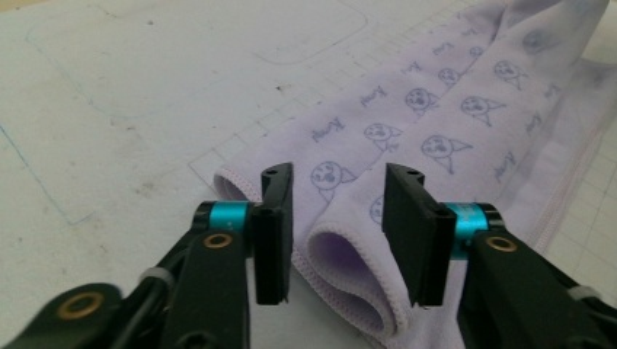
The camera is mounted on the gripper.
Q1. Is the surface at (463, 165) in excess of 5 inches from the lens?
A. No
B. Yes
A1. B.

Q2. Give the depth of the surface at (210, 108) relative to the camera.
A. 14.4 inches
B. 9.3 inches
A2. B.

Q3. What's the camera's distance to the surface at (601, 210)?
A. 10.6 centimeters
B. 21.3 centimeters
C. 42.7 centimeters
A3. B.

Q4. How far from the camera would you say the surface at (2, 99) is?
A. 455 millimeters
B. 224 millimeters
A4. B.

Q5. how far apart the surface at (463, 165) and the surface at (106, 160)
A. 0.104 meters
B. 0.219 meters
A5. B.

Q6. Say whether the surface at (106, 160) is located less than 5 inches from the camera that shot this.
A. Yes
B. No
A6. B.

